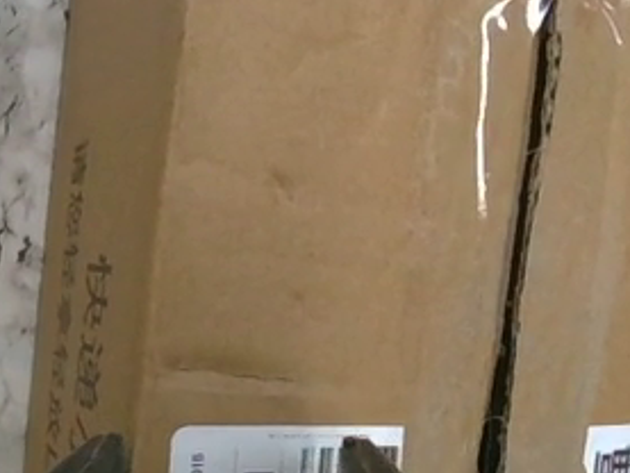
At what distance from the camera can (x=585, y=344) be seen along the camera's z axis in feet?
0.606

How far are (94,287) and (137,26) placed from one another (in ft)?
0.166

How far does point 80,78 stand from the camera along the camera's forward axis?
0.209 metres

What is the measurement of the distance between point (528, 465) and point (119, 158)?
10.1 centimetres

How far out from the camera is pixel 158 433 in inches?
5.74

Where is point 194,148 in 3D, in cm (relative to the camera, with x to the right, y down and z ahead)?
(-2.0, -1.4, 15.0)

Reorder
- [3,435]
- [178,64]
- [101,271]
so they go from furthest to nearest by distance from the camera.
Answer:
1. [3,435]
2. [101,271]
3. [178,64]

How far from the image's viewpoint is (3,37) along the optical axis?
227mm

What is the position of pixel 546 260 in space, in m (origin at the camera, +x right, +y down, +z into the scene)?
(0.046, 0.005, 0.180)

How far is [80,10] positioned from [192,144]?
0.087 m

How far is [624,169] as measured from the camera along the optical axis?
7.48 inches

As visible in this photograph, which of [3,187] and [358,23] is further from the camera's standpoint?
[3,187]

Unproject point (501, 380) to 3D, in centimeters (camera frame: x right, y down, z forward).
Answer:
(3.7, 2.9, 17.6)

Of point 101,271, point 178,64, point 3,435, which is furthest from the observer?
point 3,435

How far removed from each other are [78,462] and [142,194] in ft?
0.164

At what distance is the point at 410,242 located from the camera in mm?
168

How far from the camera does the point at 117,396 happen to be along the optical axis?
152 mm

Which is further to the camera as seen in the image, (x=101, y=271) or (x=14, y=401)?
(x=14, y=401)

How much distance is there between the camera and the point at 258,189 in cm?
15.5

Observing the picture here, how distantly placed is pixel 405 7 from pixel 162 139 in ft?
0.173

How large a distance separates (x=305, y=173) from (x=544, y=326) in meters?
0.059

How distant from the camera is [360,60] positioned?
0.165 m
